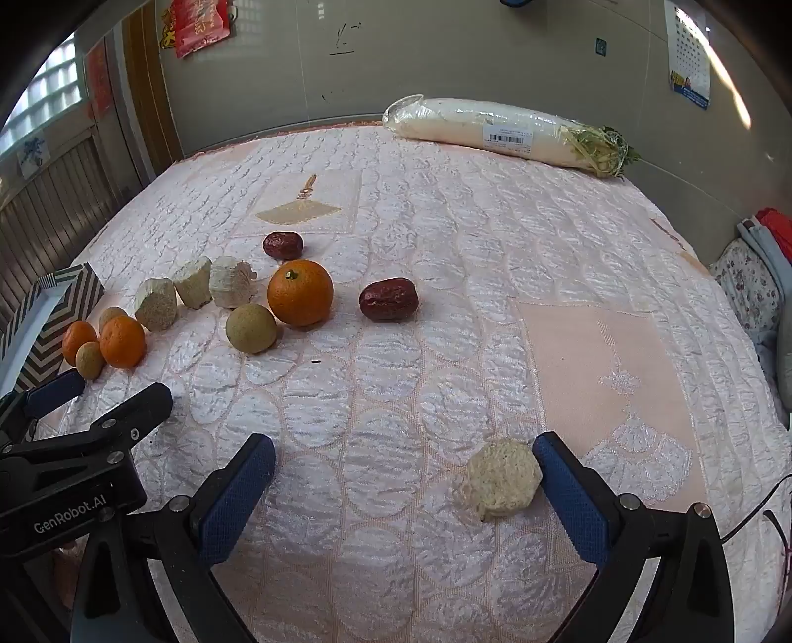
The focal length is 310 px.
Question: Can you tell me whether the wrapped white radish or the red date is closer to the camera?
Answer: the red date

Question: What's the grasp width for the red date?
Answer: about 0.028 m

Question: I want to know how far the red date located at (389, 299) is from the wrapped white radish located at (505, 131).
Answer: about 0.300 m

